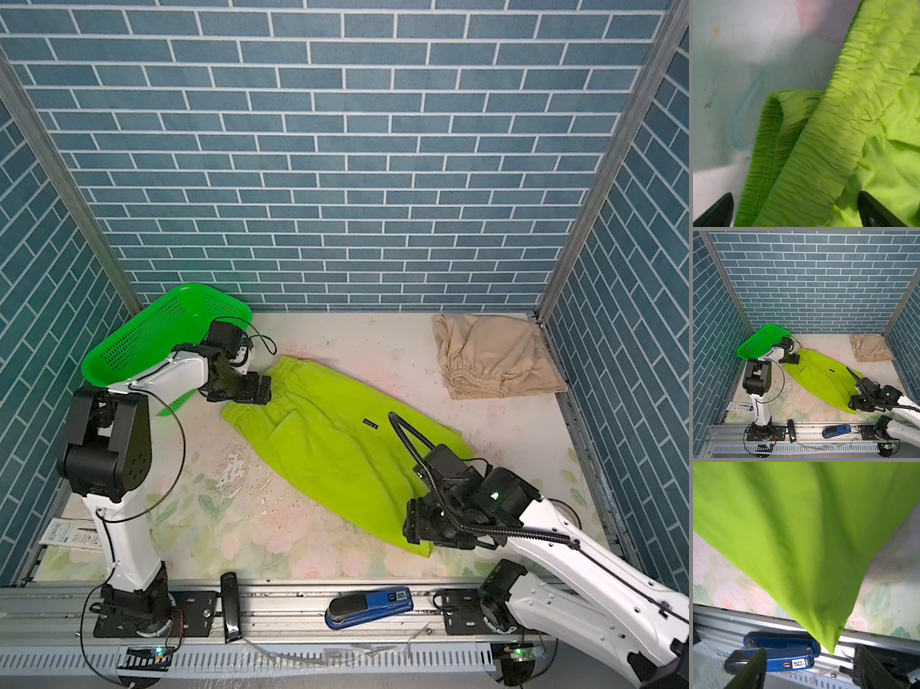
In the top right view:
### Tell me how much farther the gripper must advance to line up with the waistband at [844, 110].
Still 1.4 centimeters.

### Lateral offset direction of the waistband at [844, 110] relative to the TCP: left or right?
Right, I think.

